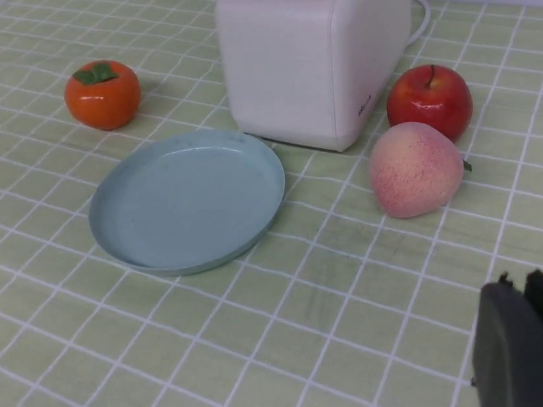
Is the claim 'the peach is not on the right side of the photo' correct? no
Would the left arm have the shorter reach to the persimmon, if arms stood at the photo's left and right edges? yes
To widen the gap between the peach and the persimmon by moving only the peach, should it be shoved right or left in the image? right
